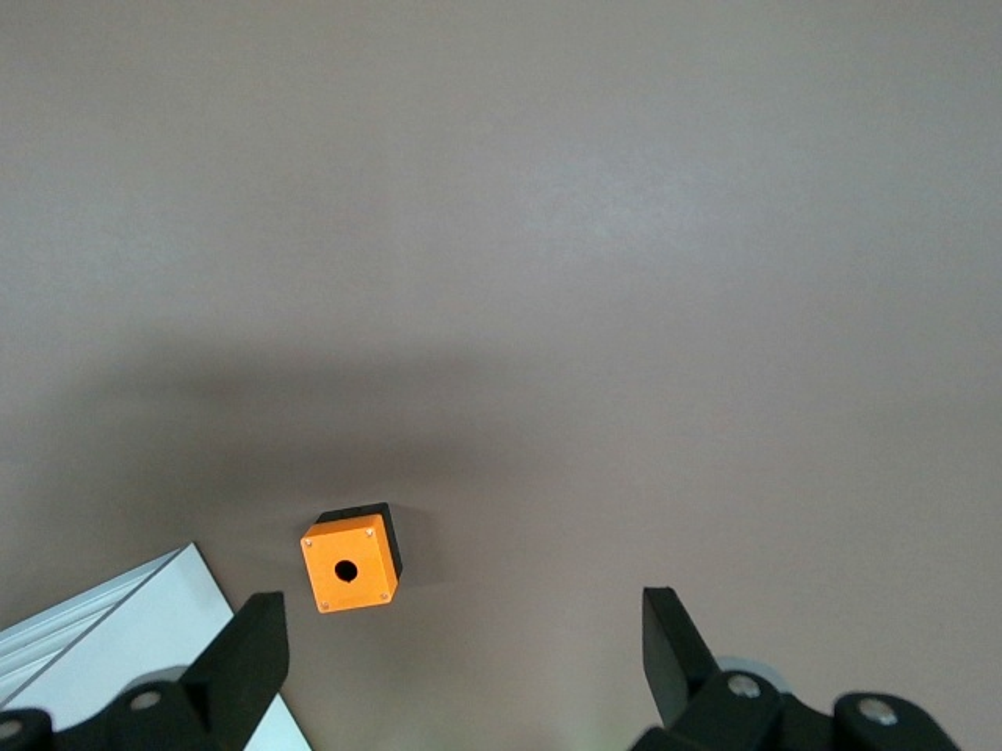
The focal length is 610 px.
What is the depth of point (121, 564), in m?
0.64
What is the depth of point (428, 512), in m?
0.62
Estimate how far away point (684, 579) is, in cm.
62.6
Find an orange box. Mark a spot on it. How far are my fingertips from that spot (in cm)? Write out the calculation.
Where the fingertips would meet: at (464, 598), depth ~ 16.4 cm
Orange box: at (349, 546), depth ~ 56.1 cm
Ahead = object depth - fingertip depth = 56.1 - 16.4 = 39.7 cm
Right of the fingertips ~ -13.3 cm
Down from the fingertips ~ 9.7 cm
Straight-line distance = sqrt(ahead**2 + right**2 + down**2) = sqrt(39.7**2 + (-13.3)**2 + 9.7**2) = 43.0 cm
